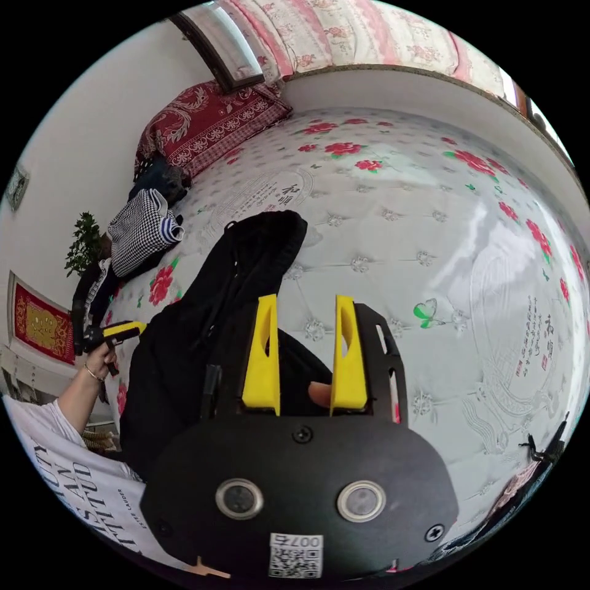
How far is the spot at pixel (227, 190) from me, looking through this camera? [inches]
19.7
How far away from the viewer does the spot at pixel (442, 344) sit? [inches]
6.6
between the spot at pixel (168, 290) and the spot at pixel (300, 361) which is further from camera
spot at pixel (168, 290)
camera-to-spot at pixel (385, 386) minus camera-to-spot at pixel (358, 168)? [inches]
-11.4
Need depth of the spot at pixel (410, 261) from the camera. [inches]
8.8
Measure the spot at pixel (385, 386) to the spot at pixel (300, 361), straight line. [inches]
6.1
